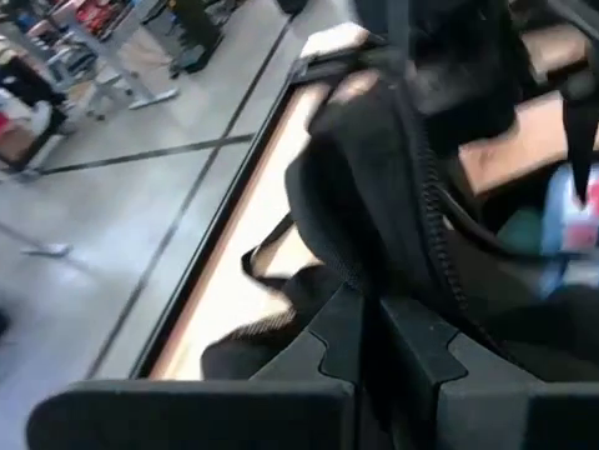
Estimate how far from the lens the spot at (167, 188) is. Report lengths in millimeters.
About 2667 mm
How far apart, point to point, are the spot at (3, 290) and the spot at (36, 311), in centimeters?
About 56.6 cm
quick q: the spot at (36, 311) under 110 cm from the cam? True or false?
False
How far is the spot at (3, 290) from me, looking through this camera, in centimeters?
About 296.7 cm
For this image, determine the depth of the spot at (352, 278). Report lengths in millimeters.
About 97 mm
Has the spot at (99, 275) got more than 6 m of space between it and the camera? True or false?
False
